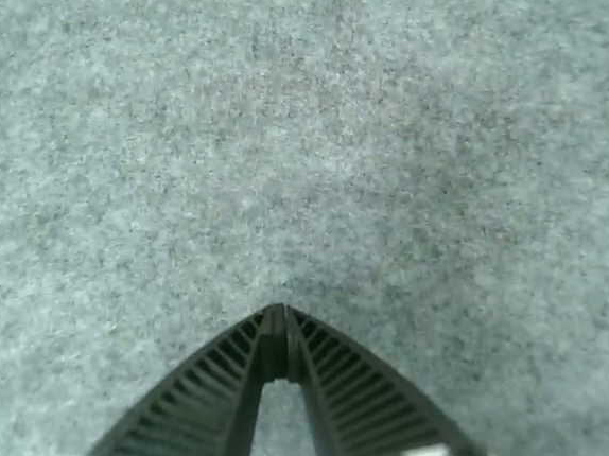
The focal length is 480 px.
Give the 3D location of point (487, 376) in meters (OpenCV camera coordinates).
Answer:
(0.058, 0.047, 0.150)

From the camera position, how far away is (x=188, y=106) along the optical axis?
0.591 ft

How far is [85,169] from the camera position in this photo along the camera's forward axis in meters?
0.173

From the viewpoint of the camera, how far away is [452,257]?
162 millimetres

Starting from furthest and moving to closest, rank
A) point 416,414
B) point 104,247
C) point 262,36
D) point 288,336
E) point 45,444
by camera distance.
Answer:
point 262,36 → point 104,247 → point 45,444 → point 288,336 → point 416,414

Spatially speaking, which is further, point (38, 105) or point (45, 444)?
point (38, 105)

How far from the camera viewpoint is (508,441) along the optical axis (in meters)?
0.144

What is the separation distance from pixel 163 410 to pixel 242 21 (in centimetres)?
15.4

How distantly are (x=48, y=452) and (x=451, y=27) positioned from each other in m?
0.203

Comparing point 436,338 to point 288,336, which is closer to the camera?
point 288,336

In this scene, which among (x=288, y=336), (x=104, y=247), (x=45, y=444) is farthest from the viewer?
(x=104, y=247)

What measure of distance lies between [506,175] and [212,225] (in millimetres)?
106

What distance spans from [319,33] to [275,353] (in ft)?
0.422

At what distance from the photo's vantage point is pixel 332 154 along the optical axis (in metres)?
0.174

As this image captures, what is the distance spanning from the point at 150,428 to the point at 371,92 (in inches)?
5.48

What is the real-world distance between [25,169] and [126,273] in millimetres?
55

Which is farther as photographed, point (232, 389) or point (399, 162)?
point (399, 162)

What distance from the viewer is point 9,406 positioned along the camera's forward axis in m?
0.148

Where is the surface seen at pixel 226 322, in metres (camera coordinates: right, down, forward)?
(-0.025, 0.031, 0.156)

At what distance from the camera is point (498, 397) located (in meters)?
0.148

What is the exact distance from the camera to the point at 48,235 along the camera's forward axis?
0.166m

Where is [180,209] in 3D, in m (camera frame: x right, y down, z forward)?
(-0.043, -0.006, 0.169)

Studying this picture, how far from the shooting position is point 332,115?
0.178 m
